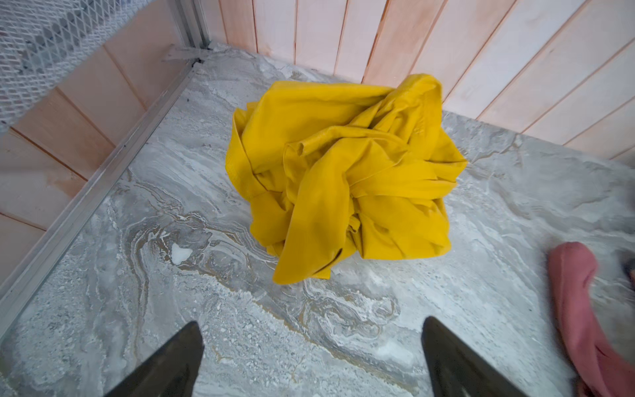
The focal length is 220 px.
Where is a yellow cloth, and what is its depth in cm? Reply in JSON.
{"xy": [345, 163], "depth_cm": 19.6}
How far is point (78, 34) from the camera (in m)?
0.146
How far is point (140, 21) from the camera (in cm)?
29.8
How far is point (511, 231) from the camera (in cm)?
27.3
